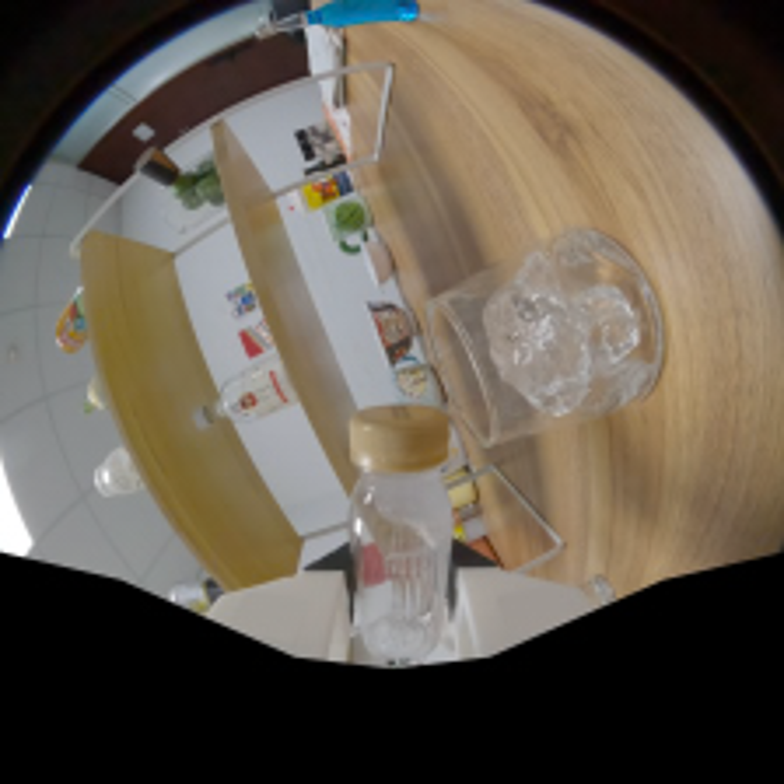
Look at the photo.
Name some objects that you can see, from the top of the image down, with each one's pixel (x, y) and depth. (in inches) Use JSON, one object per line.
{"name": "green plant", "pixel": [197, 187], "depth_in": 5.8}
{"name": "clear glass cup", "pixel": [568, 330], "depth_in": 3.4}
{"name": "wooden shelf", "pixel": [145, 348], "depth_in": 9.2}
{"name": "clear glass bottle", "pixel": [260, 390], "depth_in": 7.7}
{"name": "yellow box", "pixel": [463, 495], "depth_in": 25.9}

